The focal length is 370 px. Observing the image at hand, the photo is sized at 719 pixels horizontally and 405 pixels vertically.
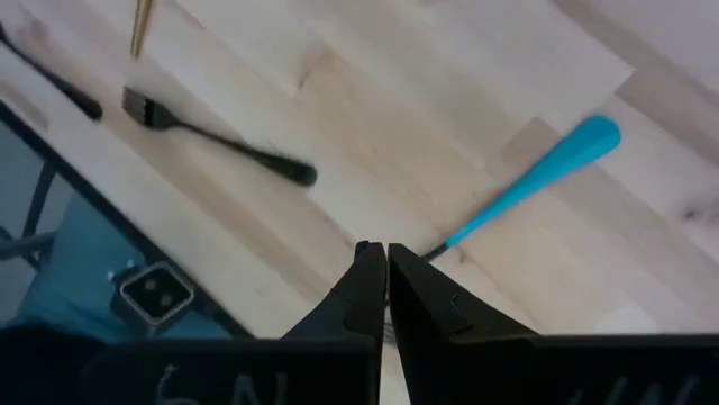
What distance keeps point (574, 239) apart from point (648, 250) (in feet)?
0.121

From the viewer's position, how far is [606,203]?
0.200m

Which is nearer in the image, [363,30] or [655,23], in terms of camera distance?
[655,23]

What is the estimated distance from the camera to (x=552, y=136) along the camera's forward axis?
20.0 cm

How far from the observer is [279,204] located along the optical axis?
0.271 meters

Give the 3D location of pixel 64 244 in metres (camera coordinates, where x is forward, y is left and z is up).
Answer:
(0.359, 0.289, -0.045)

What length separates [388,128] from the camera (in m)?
0.229

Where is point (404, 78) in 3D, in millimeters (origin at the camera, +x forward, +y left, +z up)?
(217, -29, 72)

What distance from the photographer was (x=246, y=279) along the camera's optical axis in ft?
0.990

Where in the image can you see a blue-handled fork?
(539, 181)

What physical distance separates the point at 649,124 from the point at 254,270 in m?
0.275

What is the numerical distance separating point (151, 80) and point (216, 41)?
0.227 feet

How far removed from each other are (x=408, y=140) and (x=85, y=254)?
331mm

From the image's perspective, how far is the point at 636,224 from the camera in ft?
0.649

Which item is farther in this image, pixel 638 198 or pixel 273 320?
pixel 273 320

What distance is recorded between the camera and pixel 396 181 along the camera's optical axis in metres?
0.237

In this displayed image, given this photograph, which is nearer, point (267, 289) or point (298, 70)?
point (298, 70)

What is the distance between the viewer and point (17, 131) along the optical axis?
349mm
